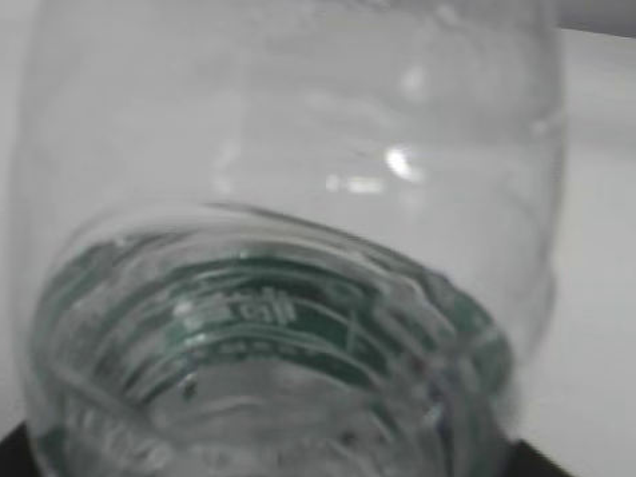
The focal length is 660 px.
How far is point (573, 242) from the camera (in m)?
0.288
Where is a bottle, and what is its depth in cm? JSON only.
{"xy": [289, 155], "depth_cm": 34.1}
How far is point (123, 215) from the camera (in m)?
0.280
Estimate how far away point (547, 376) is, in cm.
21.6
